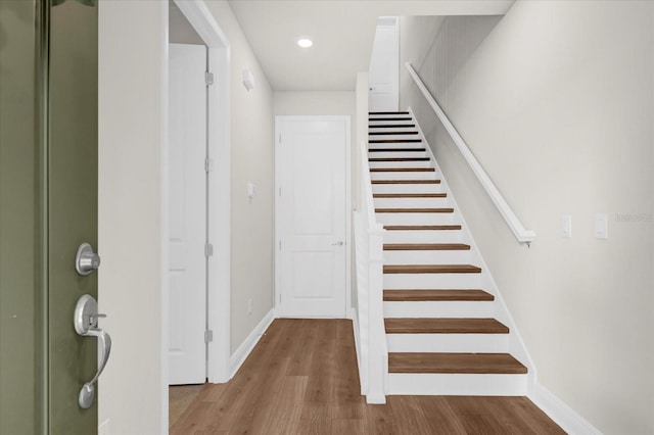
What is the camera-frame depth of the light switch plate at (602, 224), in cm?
194.5
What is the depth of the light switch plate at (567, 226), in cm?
223.2
